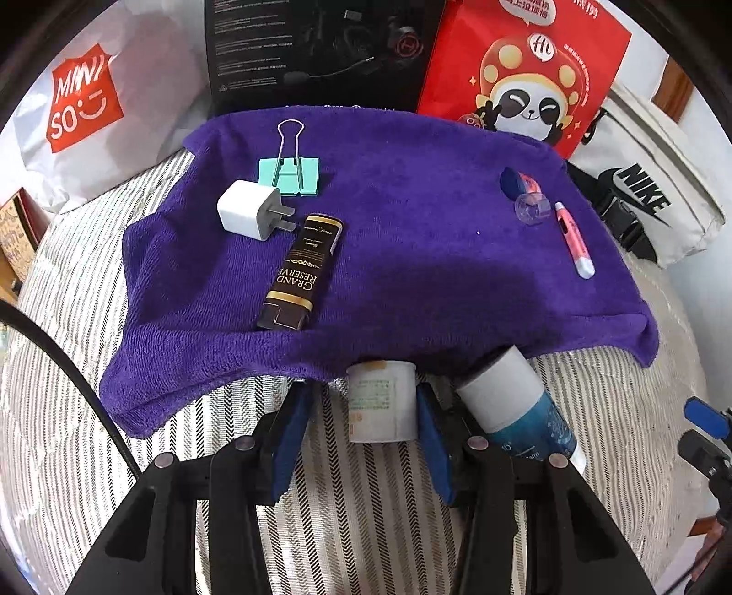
With a horizontal ruler's zero at the left edge of the photo, which has the smaller reading, the white charger plug or the small white bottle located at 382,403? the white charger plug
In OpenGL-style texture coordinates with v = 0 at the bottom of the image, which has the smaller v, the mint binder clip or the small white bottle located at 382,403? the small white bottle
If the camera were pointing due south, would the small white bottle located at 382,403 be east or west of the white charger plug? west
